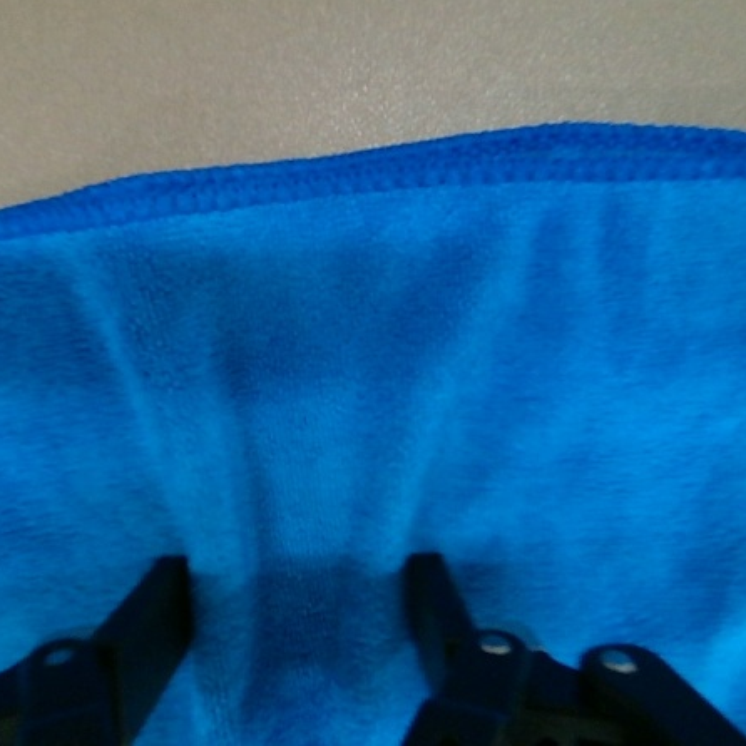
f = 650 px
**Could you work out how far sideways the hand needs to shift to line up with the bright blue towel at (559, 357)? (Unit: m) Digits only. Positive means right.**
0.057

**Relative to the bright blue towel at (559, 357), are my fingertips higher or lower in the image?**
lower

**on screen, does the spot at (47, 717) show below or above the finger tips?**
below

